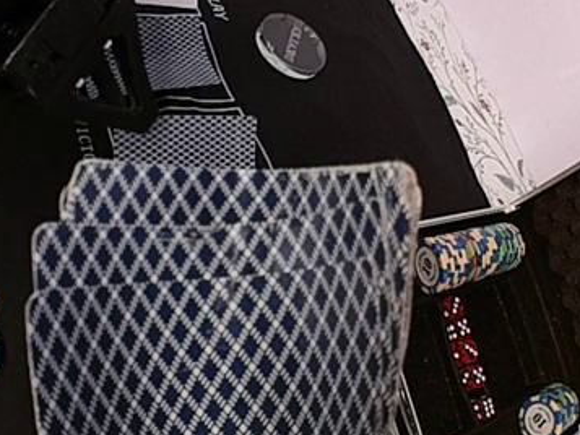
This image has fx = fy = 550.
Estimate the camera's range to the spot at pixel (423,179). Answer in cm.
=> 44.3 cm
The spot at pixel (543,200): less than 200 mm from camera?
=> No
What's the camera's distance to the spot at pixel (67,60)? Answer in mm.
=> 209 mm
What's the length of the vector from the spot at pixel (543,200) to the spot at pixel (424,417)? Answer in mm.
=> 207 mm
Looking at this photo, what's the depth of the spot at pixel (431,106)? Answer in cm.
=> 49.6 cm
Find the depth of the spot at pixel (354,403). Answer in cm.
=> 6.9 cm
